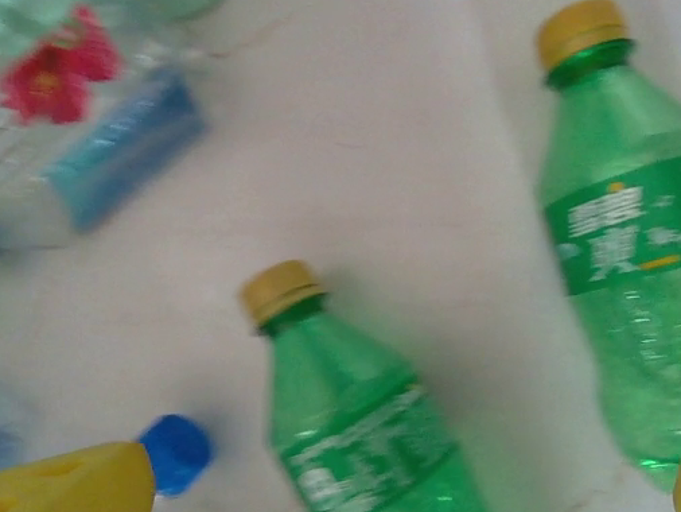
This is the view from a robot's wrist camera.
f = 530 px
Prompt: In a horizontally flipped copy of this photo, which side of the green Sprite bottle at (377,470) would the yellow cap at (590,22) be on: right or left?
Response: left

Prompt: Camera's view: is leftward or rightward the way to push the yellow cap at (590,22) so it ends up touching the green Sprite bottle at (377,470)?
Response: leftward

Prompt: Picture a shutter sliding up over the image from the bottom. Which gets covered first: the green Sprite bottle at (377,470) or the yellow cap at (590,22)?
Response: the green Sprite bottle

